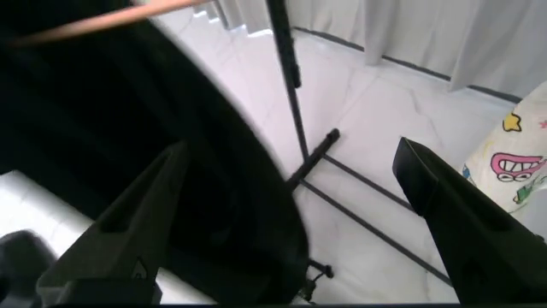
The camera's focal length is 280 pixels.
Prompt: How far is the spot at <355, 264> from where the picture was taken (millimetres)? Tell me briefly.
Response: I'd say 923mm.

Prompt: Tell me how far it is between the spot at <355, 264> and the spot at <348, 144>. Report lengths in millimetres. Tell me briefly.
Response: Straight line: 481mm.

Prompt: what is distance of the spot at <443, 27> to the camera
Report lengths in millimetres. Tell me briefly.
Response: It's about 1089mm away.

Prompt: I'd like to know the distance between the spot at <44, 223> and the spot at <360, 255>. Report lengths in millimetres. Tell me briefly.
Response: It comes to 1434mm.

Prompt: Which one is less deep in the scene, the spot at <44, 223> or the spot at <360, 255>? Tell me briefly.
Response: The spot at <360, 255>, it seems.

Prompt: I want to know how far the spot at <481, 73> is from the camera. Report lengths in millimetres. Tell me briefly.
Response: The spot at <481, 73> sits about 1094mm away.

